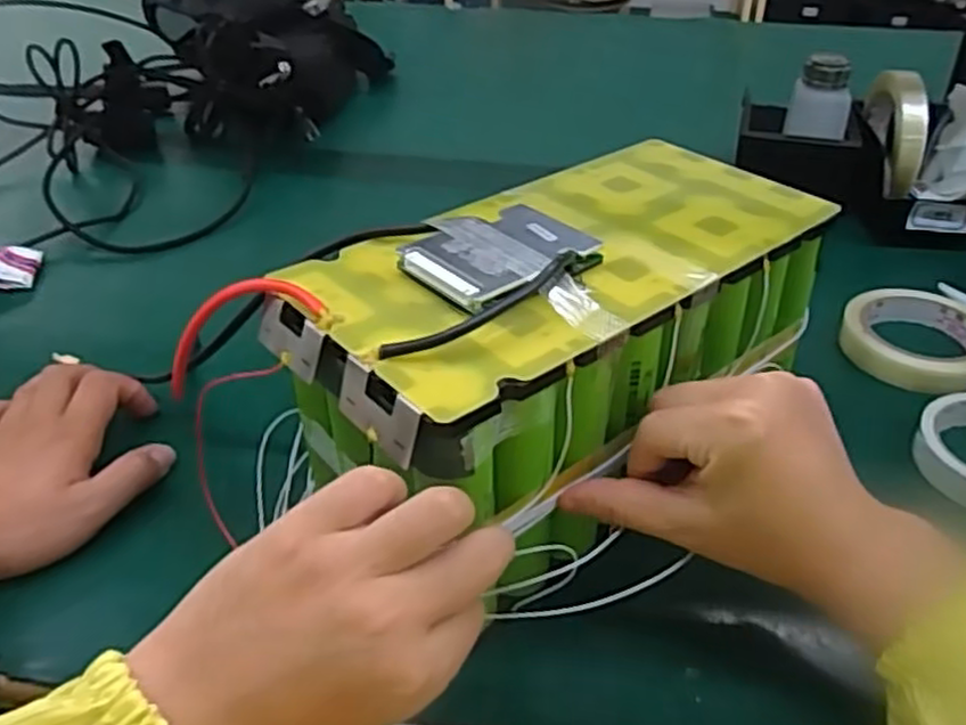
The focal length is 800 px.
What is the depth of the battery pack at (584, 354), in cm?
40.8
